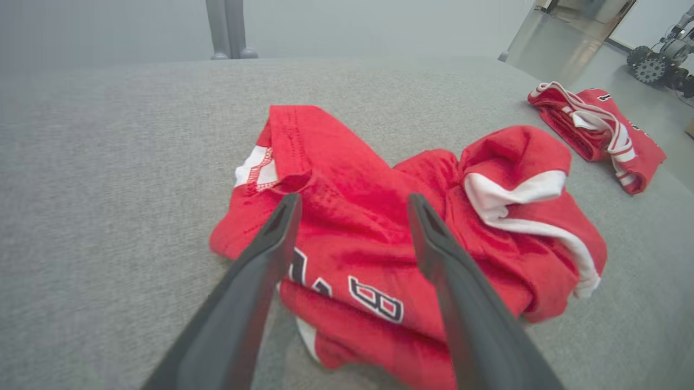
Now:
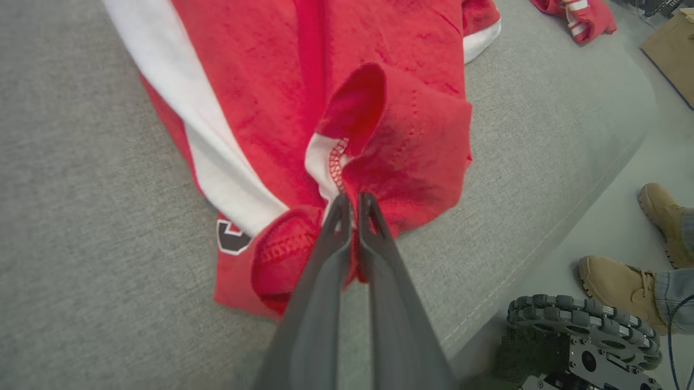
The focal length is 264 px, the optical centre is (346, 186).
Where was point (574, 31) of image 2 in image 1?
[624, 181]
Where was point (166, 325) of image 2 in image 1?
out of view
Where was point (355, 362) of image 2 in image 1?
out of view
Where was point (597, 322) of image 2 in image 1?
out of view
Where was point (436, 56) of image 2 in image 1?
hidden
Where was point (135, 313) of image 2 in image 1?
out of view
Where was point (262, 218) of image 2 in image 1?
out of view
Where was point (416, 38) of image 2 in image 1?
hidden
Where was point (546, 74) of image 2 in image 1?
hidden
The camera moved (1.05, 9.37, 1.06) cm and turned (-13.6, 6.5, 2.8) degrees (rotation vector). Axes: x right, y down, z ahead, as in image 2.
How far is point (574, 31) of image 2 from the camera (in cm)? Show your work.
Match in image 1: (624, 181)
Lens distortion: too large to triangulate
Depth: about 29.6 cm
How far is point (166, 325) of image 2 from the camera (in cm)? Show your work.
Match in image 1: out of view, so can't triangulate
Depth: about 9.0 cm
